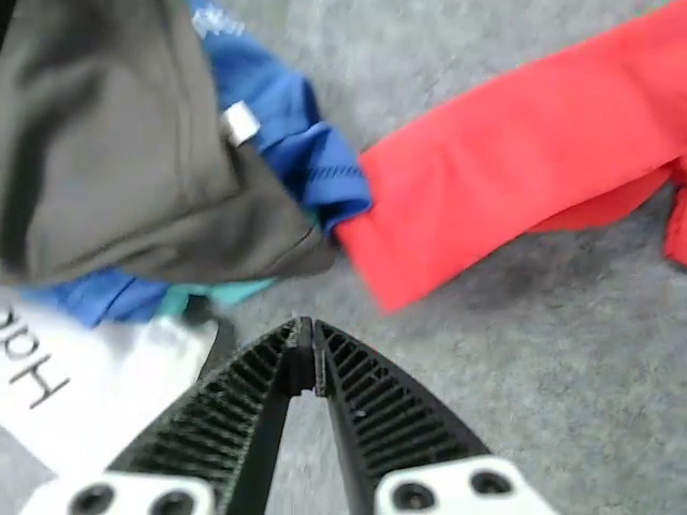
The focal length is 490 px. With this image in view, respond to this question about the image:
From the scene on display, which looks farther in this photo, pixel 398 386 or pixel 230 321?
pixel 230 321

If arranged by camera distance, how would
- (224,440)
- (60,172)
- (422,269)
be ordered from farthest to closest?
1. (422,269)
2. (60,172)
3. (224,440)

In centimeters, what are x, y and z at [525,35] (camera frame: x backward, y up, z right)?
(-25.7, 11.3, 10.3)

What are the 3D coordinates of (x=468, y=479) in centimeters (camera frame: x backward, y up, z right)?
(-7.4, -3.4, 2.1)

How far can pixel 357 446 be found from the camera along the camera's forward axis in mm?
87

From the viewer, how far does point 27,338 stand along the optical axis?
206mm

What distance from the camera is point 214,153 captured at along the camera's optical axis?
0.552ft

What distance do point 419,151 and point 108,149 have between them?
136 millimetres

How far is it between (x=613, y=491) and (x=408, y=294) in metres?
0.136

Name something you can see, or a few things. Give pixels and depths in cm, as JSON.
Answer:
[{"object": "dark grey shirt", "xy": [119, 150], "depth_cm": 17.5}, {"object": "blue shirt", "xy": [291, 141], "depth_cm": 19.8}]

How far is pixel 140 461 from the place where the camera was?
0.081 m

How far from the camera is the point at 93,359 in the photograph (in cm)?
21.1

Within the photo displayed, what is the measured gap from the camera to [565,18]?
25.7 cm

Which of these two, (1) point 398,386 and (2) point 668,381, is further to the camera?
(2) point 668,381

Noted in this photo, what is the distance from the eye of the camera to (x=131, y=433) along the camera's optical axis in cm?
20.6

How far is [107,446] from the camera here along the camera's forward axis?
0.659 ft

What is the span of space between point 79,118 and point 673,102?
0.820 ft

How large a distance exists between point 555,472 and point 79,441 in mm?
214
